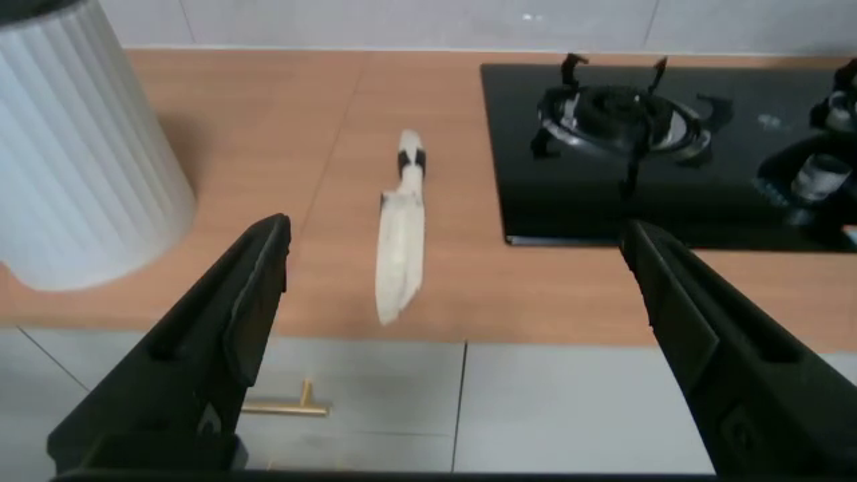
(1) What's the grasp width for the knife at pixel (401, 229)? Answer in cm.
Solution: Probably around 3.9 cm.
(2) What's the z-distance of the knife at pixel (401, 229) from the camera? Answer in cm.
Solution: Around 37.1 cm.
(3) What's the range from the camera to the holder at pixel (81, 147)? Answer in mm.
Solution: I'd estimate 310 mm.
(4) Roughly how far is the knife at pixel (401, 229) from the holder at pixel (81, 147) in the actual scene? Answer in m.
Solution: Close to 0.239 m.
